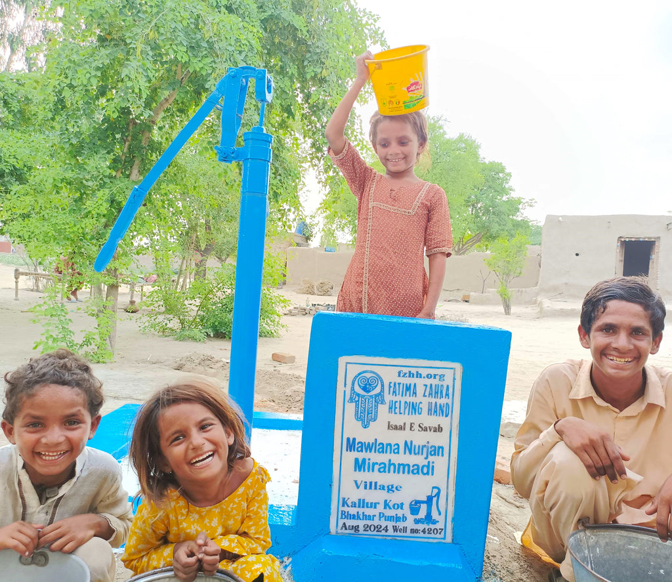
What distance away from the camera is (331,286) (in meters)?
18.8

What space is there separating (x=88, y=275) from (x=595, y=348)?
4347mm

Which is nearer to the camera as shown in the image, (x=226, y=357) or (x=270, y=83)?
(x=270, y=83)

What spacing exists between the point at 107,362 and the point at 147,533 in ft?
14.2

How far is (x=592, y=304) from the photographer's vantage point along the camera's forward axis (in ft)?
5.62

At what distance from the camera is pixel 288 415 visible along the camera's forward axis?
9.21ft

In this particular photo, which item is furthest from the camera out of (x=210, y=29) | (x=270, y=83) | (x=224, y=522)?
(x=210, y=29)

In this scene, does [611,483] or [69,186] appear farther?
[69,186]

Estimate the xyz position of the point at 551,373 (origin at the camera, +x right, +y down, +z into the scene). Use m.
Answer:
(0.70, 0.27, 1.73)

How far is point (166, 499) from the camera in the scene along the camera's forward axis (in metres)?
1.35

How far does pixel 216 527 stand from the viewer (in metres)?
1.36

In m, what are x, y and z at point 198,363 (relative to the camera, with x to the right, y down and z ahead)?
(-1.40, 0.74, 5.46)

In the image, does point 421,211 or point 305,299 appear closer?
point 421,211

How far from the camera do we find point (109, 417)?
2879mm

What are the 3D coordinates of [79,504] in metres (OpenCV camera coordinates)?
(-0.68, 0.57, 1.43)

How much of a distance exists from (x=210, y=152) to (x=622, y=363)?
13.6 feet

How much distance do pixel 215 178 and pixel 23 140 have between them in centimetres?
382

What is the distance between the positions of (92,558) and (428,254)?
1.54 m

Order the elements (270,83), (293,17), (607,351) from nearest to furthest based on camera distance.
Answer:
1. (607,351)
2. (270,83)
3. (293,17)

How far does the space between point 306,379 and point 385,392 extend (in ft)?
0.82

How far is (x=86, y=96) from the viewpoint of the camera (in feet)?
14.3

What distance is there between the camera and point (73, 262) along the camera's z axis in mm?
4844

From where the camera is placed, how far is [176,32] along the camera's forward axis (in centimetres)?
430
